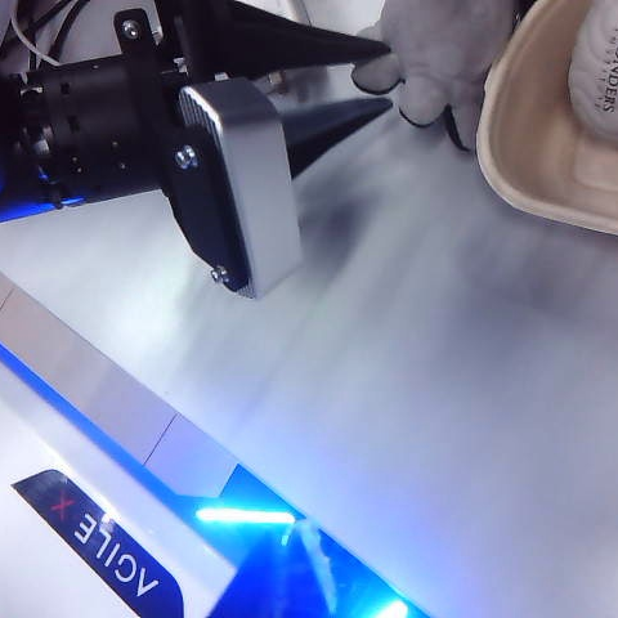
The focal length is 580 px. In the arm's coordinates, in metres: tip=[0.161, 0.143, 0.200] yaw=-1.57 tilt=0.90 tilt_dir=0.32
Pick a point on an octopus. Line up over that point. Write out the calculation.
Octopus: at (443, 44)
Where the gripper would land: (469, 504)
Gap right in the picture ~ 0.008 m, ignoring height (the point only appears left of the landing spot because of the viewpoint)
Gap up in the picture ~ 0.188 m
Picture right, in the arm's axes = (cos(yaw), sin(yaw)) = (cos(-1.57), sin(-1.57)) = (0.001, -1.000)
Picture up, in the arm's axes = (-sin(yaw), cos(yaw)) = (1.000, 0.001)
Move = gap right * picture right + gap up * picture up = 0.008 * (0.001, -1.000) + 0.188 * (1.000, 0.001) = (0.188, -0.008) m
Target = tip + move = (0.161, 0.143) + (0.188, -0.008) = (0.349, 0.135) m
Distance to move = sqrt(0.188**2 + (-0.008)**2) = 0.188 m
Lined up to begin with (within 0.02 m)? 0.188 >= 0.02, so no
